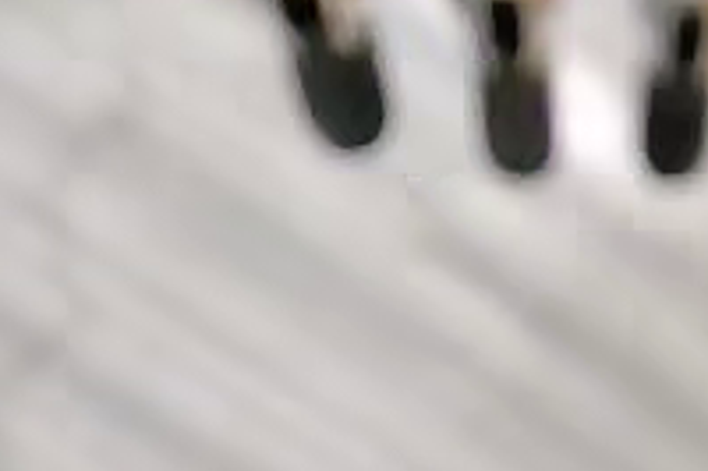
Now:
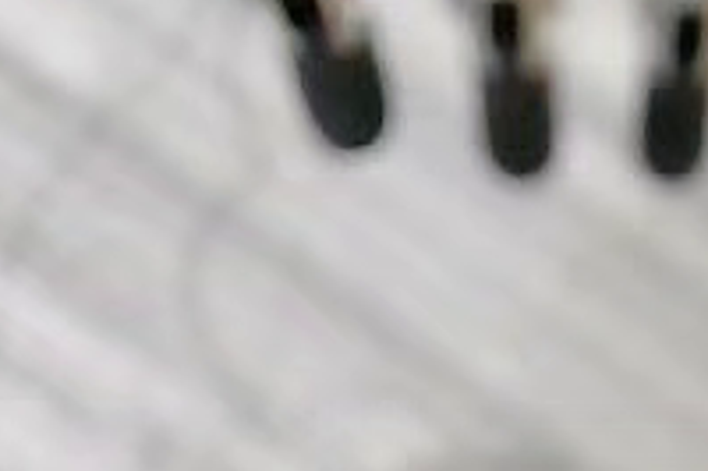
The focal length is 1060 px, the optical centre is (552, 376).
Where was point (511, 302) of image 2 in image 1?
[404, 465]
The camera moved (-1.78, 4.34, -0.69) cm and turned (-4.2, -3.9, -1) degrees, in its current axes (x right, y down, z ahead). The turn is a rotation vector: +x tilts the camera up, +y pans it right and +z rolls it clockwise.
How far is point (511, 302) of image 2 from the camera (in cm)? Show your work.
Match in image 1: (404, 465)
Lens distortion: small
With the camera's turn undone = (404, 465) rotated by (4.2, 3.9, 1) degrees = (477, 385)
Shift in y = 385 - 302 = 83 px
Pixels from centre = 385 - 376 = 9 px
Depth = (focal length * move down - pixels from centre * move ahead) / shift = (1060 * 4.34 - 9 * (-0.69)) / 83 = (4600.4 - (-6.21)) / 83 = 4606.61 / 83 = 55.5 cm
